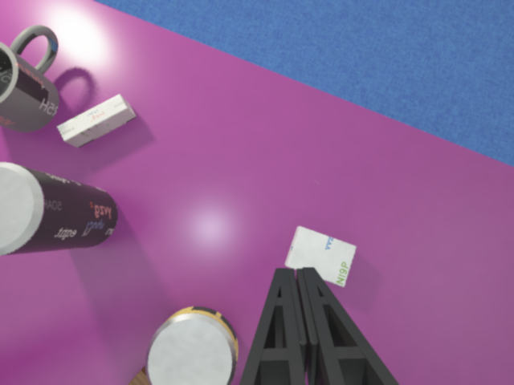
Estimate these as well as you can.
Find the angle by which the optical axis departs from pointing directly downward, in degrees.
8 deg
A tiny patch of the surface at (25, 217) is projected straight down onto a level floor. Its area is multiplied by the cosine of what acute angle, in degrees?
0 deg
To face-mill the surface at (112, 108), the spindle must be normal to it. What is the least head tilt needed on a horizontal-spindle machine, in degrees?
90 deg
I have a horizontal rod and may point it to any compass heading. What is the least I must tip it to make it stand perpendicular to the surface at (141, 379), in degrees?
90 deg
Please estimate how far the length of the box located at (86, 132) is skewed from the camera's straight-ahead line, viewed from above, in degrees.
58 deg
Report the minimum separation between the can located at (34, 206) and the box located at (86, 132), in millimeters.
46 millimetres
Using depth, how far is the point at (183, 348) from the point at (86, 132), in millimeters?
240 millimetres
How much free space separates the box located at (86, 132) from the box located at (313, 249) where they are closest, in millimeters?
220 millimetres
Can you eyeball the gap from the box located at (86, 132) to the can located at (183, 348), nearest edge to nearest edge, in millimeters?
211 millimetres
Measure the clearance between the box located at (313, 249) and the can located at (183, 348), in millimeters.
82 millimetres
